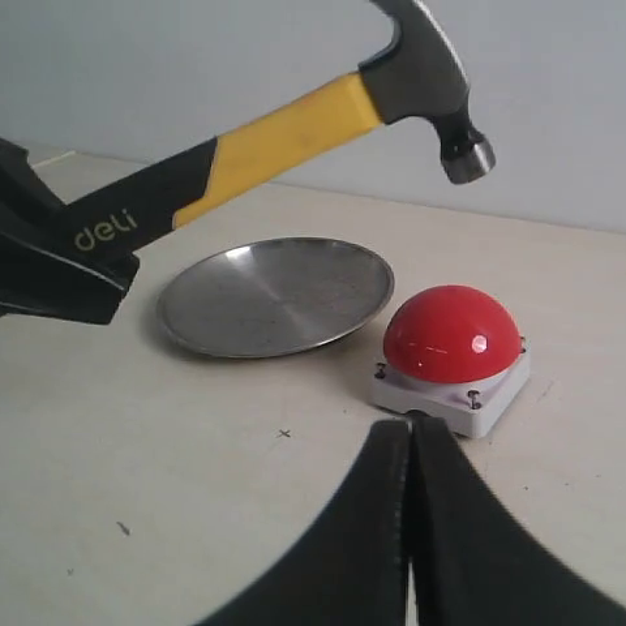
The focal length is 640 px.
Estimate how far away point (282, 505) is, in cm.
37.4
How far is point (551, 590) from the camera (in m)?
0.066
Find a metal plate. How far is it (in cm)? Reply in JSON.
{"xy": [275, 295], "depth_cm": 58.5}
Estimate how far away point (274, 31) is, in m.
0.750
